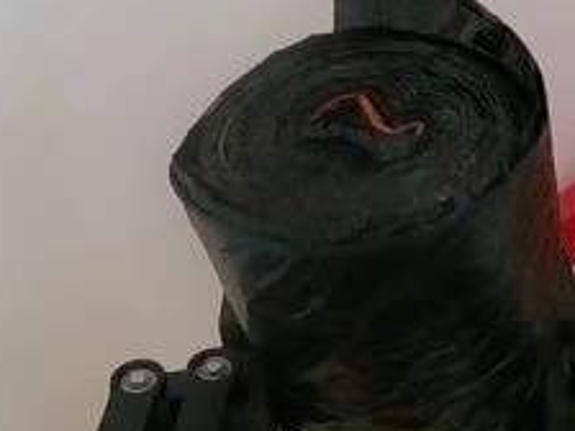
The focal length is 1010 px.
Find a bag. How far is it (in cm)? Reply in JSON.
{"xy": [373, 237], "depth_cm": 13.4}
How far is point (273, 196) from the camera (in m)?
0.141
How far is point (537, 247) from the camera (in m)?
0.149
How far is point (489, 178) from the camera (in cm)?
13.8
